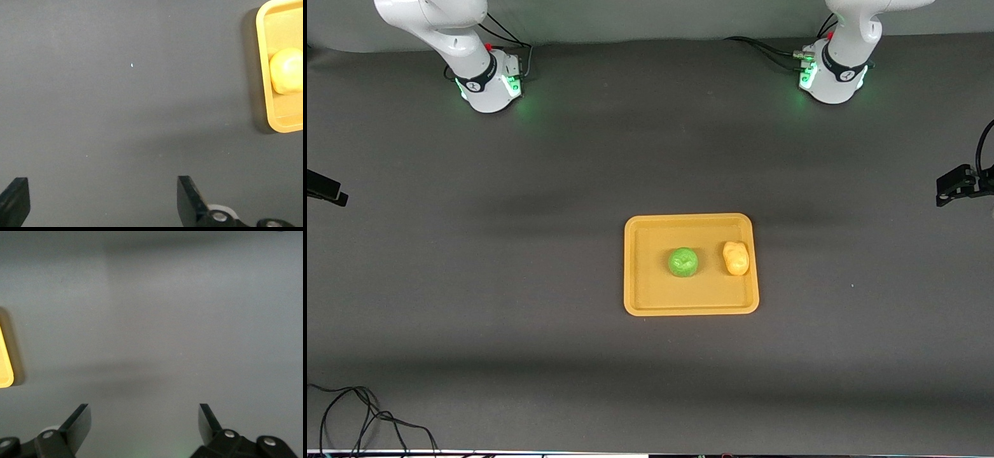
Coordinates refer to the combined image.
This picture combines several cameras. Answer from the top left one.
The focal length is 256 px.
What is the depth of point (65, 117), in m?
0.542
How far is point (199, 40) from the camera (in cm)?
51.2
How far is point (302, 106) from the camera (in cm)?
52.6
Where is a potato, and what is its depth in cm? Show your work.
Location: (289, 70)
Edge pixels: (283, 49), (294, 93)
Size in pixels = √((294 − 283)² + (93 − 49)²) = 45 px
Actual size ≈ 8.6 cm
Distance from the camera = focal length × actual size / size in pixels = 256 × 8.6 / 45 = 48.9 cm
